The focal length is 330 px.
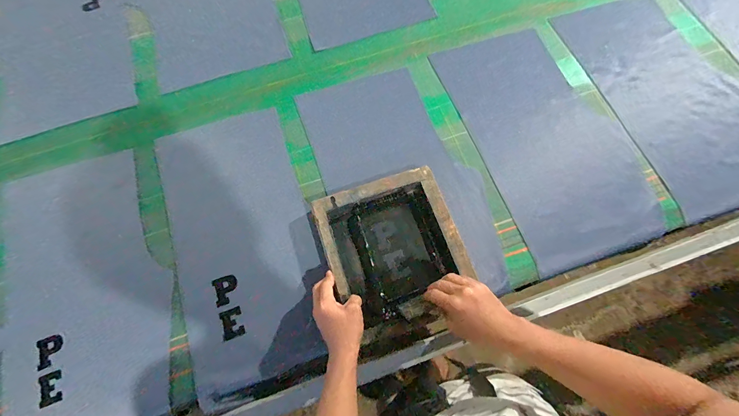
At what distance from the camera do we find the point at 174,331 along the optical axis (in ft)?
2.092

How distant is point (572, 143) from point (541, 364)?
19.64 inches

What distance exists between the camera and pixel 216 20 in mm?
898

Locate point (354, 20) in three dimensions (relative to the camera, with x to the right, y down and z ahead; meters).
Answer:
(-0.043, -0.522, 0.924)

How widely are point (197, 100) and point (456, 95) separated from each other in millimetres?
622

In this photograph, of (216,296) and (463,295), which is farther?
(216,296)

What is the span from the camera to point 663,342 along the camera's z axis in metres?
1.622

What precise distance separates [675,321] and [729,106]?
134.4 centimetres

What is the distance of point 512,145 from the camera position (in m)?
0.722

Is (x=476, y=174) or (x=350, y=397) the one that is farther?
(x=476, y=174)

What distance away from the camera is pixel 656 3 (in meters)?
0.855

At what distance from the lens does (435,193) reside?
2.123 feet

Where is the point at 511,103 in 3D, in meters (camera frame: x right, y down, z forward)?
(0.319, -0.234, 0.743)

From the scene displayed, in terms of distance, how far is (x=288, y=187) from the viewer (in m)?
0.710

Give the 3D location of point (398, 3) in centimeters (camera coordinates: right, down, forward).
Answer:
(8.1, -56.8, 91.8)

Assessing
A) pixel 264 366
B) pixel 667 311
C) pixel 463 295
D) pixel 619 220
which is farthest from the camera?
pixel 667 311

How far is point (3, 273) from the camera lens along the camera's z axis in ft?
2.210

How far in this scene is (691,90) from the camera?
77.3 cm

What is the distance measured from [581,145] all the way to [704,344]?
1.632 m

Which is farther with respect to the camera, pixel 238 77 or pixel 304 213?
pixel 238 77

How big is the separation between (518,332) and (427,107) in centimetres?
50.4

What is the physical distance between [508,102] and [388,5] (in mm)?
451

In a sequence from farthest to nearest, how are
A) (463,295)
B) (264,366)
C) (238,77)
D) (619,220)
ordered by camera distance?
(238,77), (619,220), (264,366), (463,295)
